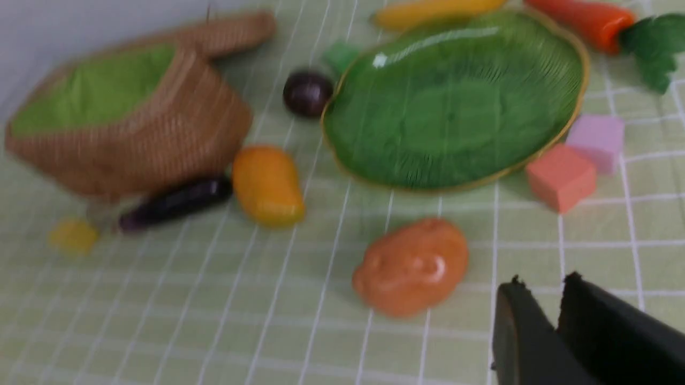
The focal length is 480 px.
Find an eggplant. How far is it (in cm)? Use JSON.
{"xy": [203, 193], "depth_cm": 48.3}
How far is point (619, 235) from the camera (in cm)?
35.1
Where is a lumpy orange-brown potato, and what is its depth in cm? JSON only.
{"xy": [410, 271], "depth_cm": 34.4}
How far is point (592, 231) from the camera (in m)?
0.359
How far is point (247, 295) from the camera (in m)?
0.433
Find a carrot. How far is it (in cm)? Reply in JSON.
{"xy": [598, 20], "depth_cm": 41.8}
